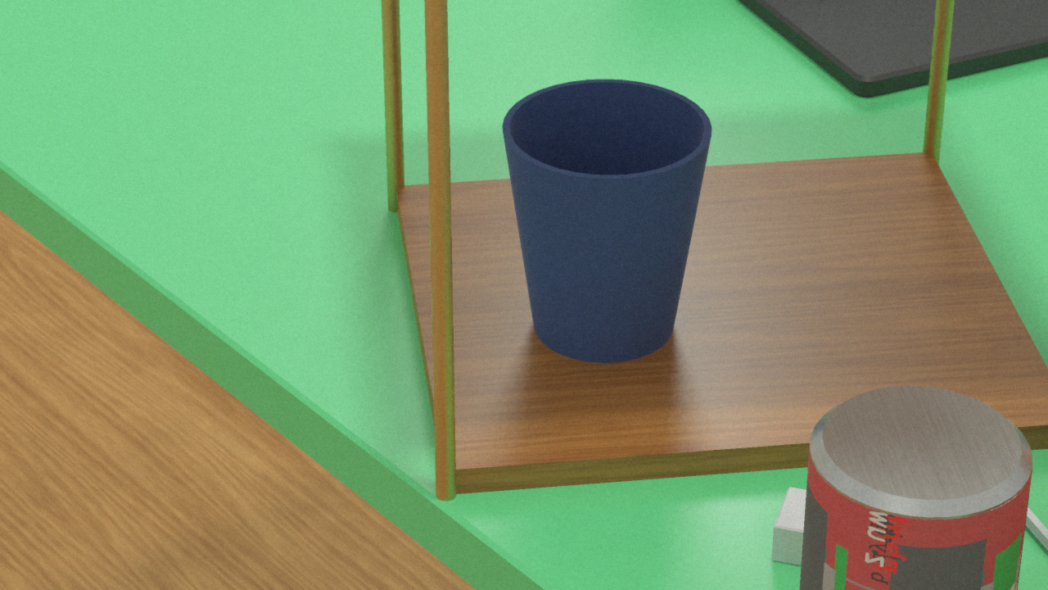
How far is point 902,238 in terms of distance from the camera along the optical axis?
117.7 centimetres

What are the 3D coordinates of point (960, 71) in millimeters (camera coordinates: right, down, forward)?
(222, -114, 1332)

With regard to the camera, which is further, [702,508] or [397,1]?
[397,1]

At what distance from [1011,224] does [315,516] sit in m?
1.182

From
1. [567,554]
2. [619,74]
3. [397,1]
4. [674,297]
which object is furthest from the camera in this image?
[619,74]

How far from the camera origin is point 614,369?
3.565 ft

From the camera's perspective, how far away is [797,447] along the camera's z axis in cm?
104.3

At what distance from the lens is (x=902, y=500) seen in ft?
2.777

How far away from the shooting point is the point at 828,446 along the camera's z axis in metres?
0.871

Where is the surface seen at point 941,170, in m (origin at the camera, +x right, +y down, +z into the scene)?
(0.200, -0.059, 1.254)

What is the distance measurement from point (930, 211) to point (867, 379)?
0.145 metres

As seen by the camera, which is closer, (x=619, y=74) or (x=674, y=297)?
(x=674, y=297)

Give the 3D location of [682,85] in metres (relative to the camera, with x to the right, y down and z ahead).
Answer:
(0.080, -0.106, 1.329)

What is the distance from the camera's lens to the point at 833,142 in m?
1.278

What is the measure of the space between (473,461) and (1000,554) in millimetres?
245

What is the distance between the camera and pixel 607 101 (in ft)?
3.619

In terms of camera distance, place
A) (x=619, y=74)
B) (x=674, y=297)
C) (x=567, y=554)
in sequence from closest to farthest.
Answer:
1. (x=567, y=554)
2. (x=674, y=297)
3. (x=619, y=74)

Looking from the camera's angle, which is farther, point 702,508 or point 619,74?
point 619,74

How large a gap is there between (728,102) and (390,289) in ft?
0.786

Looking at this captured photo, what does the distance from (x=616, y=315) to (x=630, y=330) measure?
0.037 ft

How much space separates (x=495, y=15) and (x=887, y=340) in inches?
14.82

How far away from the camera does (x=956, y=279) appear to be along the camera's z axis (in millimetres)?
1147

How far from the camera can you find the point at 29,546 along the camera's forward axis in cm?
226.0
